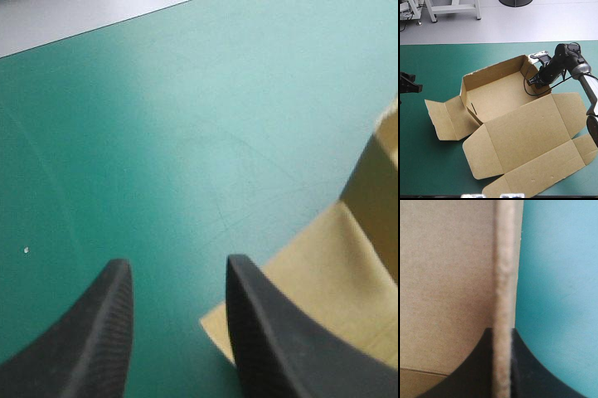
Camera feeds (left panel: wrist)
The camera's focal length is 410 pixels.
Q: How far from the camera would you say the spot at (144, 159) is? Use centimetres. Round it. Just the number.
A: 47
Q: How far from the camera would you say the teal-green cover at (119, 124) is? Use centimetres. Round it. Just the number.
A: 49
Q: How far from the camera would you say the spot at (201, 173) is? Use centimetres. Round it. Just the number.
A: 45
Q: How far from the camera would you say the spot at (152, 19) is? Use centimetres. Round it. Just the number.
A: 57
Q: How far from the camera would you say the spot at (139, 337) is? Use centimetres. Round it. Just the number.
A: 38
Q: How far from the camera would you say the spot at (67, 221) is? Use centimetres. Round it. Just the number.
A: 44
